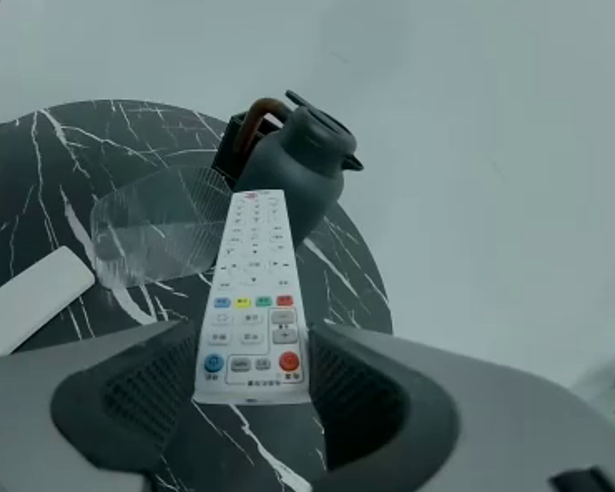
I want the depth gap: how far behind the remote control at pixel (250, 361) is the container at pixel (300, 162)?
Subtracting the depth of the remote control at pixel (250, 361) from that of the container at pixel (300, 162) gives 165 mm.
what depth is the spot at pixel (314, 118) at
The spot at pixel (314, 118) has a depth from the camera of 270 mm.
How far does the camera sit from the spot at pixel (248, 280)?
The camera is separated from the spot at pixel (248, 280) by 142 mm.
